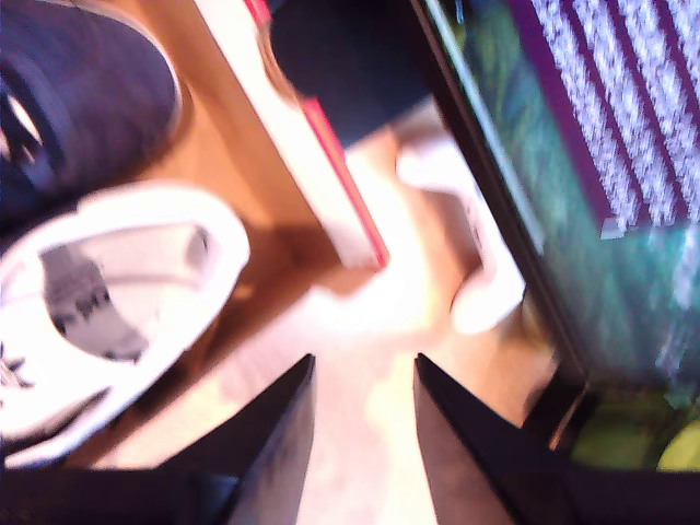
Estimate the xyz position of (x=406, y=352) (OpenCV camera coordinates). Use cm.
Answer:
(3.9, 7.1, 38.8)

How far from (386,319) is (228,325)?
123mm

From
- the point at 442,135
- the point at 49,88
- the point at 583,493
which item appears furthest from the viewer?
the point at 442,135

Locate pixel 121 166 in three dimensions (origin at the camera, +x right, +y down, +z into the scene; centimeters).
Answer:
(-12.1, -5.0, 25.8)

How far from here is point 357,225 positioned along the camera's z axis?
0.792 feet

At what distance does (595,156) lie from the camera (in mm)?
224

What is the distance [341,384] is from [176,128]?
0.20 meters

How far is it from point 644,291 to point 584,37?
126 millimetres

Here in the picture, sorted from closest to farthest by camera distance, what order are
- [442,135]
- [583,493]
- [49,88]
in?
1. [583,493]
2. [49,88]
3. [442,135]

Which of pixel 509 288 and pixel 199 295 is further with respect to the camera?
pixel 509 288

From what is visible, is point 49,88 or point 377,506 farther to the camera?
point 377,506

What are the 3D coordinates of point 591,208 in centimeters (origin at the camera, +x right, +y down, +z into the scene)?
(11.3, -2.6, 24.1)

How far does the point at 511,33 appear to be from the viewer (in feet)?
0.72

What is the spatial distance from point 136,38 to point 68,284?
5.00 inches

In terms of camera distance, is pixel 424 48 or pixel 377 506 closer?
pixel 424 48

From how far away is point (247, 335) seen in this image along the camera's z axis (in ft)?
1.03

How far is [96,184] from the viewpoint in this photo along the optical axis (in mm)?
253

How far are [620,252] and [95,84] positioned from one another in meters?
0.26

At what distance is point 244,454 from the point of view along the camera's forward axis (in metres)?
0.08

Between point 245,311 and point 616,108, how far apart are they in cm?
22.8

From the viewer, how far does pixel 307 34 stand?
238 mm

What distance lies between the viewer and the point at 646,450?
1.067 ft

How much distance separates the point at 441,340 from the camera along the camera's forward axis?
40.7 cm
